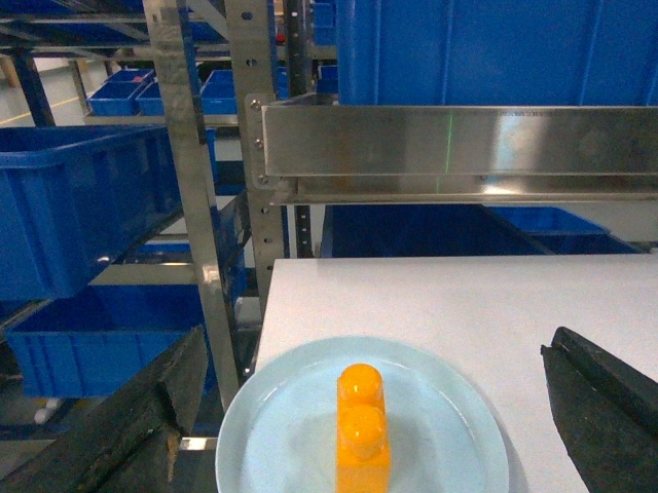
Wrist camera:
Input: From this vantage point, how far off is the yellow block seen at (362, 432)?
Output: Somewhere near 22.7 cm.
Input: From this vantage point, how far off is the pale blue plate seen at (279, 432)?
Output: Somewhere near 28.7 cm.
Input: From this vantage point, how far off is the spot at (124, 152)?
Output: Somewhere near 62.6 cm.
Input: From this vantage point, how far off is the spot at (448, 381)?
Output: Somewhere near 31.3 cm.
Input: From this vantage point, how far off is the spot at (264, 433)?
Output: Somewhere near 28.6 cm.
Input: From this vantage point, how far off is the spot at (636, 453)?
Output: Somewhere near 7.5 cm.
